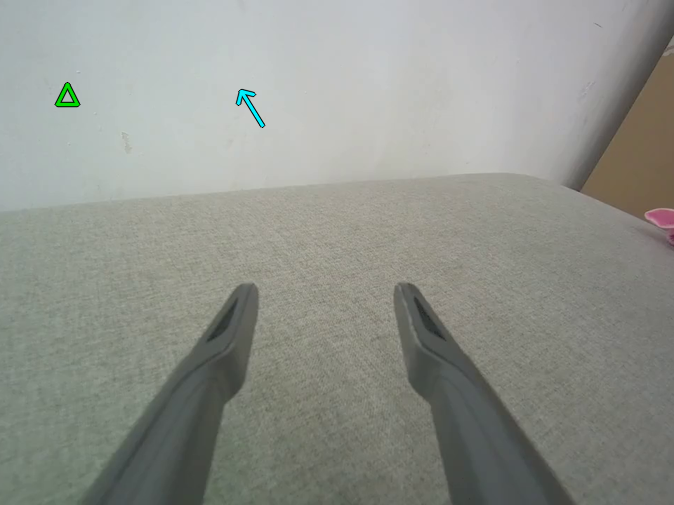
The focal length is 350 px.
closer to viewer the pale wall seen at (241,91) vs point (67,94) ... point (67,94)
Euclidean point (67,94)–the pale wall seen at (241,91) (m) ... 0.161
